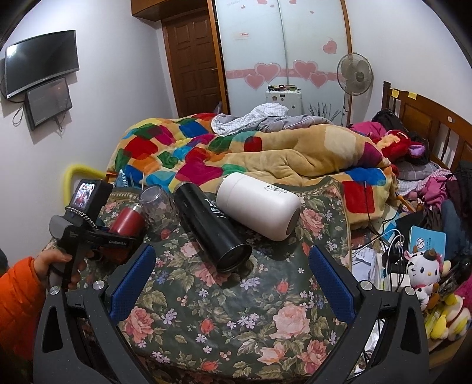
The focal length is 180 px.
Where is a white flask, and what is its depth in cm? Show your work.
Position in the image: (269, 209)
Endpoints: (247, 226), (268, 183)
Size in the image = √((268 - 247)² + (226 - 183)²) = 48 px
Physical size ≈ 7.8 cm
Distance from the camera = focal length · physical size / size in the image = 180 · 7.8 / 48 = 29.2 cm
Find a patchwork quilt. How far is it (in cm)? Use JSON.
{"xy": [166, 152], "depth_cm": 84.2}
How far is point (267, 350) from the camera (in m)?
0.17
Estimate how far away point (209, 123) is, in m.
1.05
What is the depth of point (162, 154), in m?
0.82
